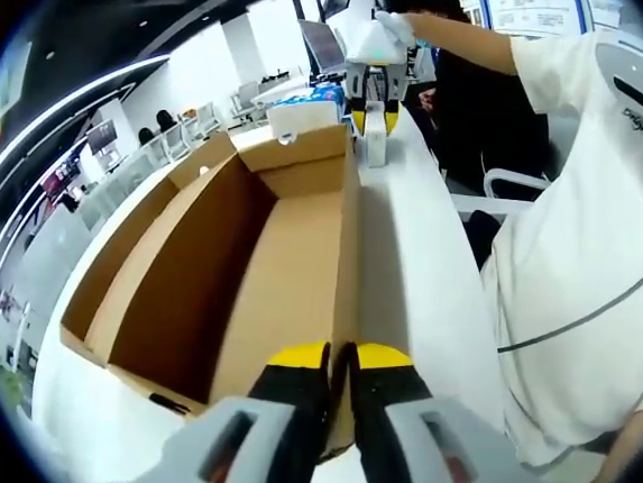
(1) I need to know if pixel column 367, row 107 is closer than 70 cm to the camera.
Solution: yes
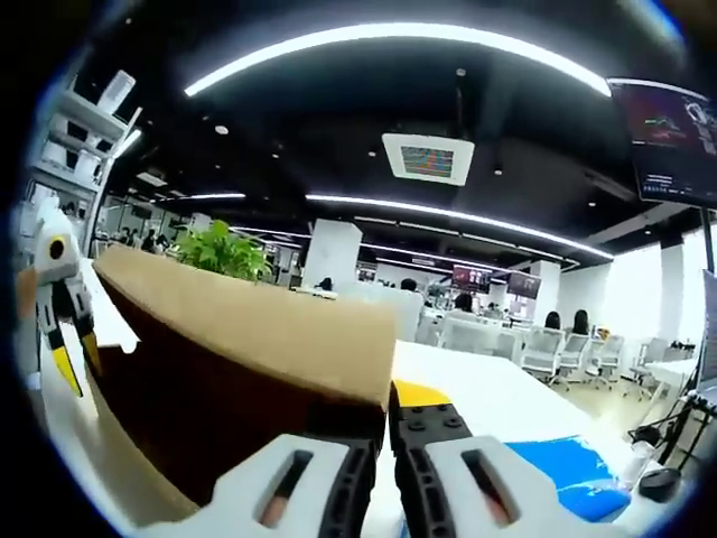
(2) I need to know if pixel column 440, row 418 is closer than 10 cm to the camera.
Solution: yes
